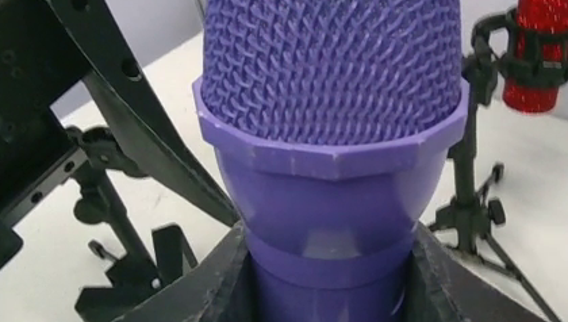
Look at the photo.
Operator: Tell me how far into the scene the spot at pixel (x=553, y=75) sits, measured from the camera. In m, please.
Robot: Maybe 0.363 m.
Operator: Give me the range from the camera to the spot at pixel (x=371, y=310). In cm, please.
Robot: Its depth is about 11.9 cm.
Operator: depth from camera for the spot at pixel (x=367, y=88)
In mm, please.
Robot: Roughly 92 mm from the viewpoint.
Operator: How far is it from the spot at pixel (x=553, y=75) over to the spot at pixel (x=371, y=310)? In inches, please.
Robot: Somewhere around 11.9 in.
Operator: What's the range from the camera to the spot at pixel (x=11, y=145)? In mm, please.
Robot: It's 256 mm away.
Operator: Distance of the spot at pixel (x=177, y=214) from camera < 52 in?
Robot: Yes.
